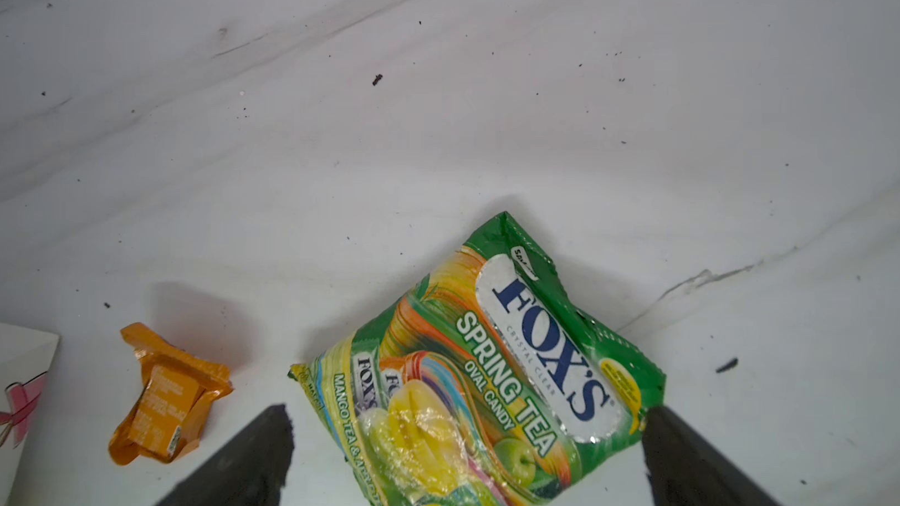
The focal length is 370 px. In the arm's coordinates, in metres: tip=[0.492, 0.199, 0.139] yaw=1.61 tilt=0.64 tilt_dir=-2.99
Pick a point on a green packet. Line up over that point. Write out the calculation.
Green packet: pixel (481, 390)
Going straight down, the gripper lands at: (482, 362)
Offset right in the image ≈ 0.000 m
Offset up in the image ≈ -0.012 m
Image right, in the arm's axes = (cos(yaw), sin(yaw)) = (cos(1.61), sin(1.61)) = (-0.039, 0.999)
Image up, in the arm's axes = (-sin(yaw), cos(yaw)) = (-0.999, -0.039)
Move = offset right × image right + offset up × image up = 0.000 × (-0.039, 0.999) + (-0.012) × (-0.999, -0.039) = (0.012, 0.000) m
New position = tip + move = (0.492, 0.199) + (0.012, 0.000) = (0.504, 0.199) m
Length of the move = √(0.012² + 0.000²) = 0.012 m
Lined up already (within 0.02 m)? 0.012 < 0.02, so yes
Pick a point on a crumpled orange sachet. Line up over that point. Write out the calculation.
Crumpled orange sachet: pixel (167, 400)
Going straight down, the gripper lands at: (482, 362)
Offset right in the image ≈ -0.176 m
Offset up in the image ≈ -0.026 m
Image right, in the arm's axes = (cos(yaw), sin(yaw)) = (cos(1.61), sin(1.61)) = (-0.039, 0.999)
Image up, in the arm's axes = (-sin(yaw), cos(yaw)) = (-0.999, -0.039)
Move = offset right × image right + offset up × image up = -0.176 × (-0.039, 0.999) + (-0.026) × (-0.999, -0.039) = (0.033, -0.175) m
New position = tip + move = (0.492, 0.199) + (0.033, -0.175) = (0.525, 0.024) m
Length of the move = √(0.033² + (-0.175)²) = 0.178 m
Lined up already (within 0.02 m)? 0.178 ≥ 0.02, so no
